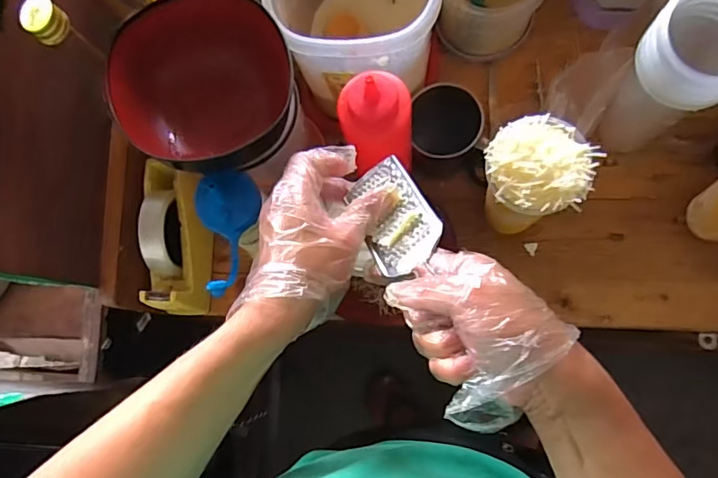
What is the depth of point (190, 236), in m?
0.55
